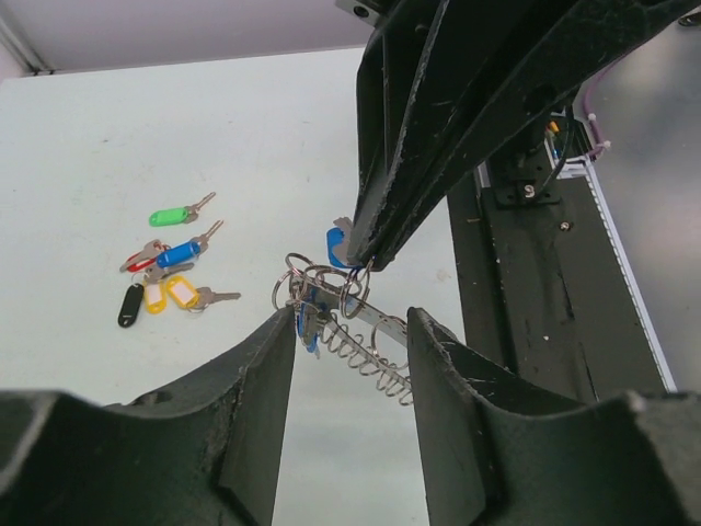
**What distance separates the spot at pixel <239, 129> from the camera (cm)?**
~58.8 cm.

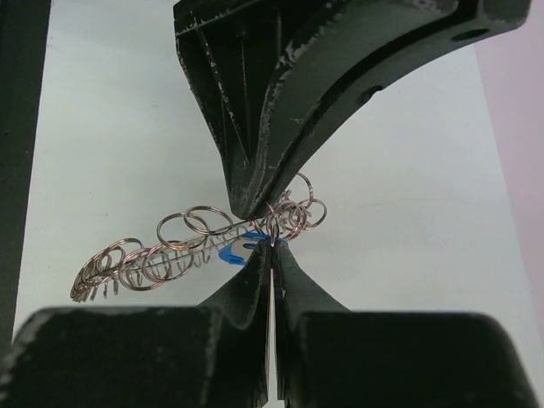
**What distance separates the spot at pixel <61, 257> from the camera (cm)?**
~27.6 cm.

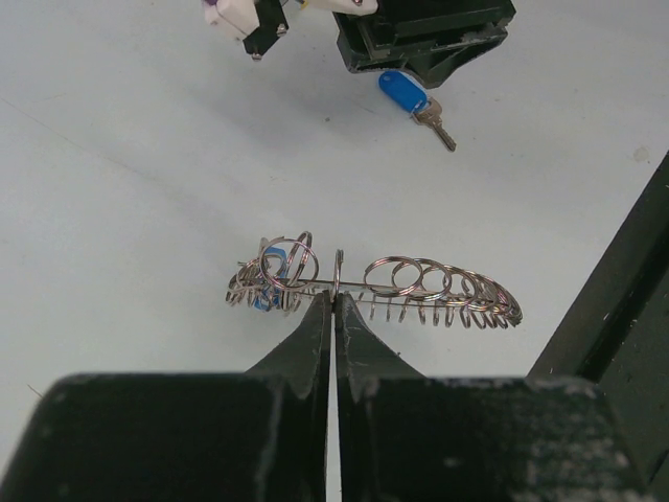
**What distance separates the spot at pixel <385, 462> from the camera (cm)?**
~3.1 cm.

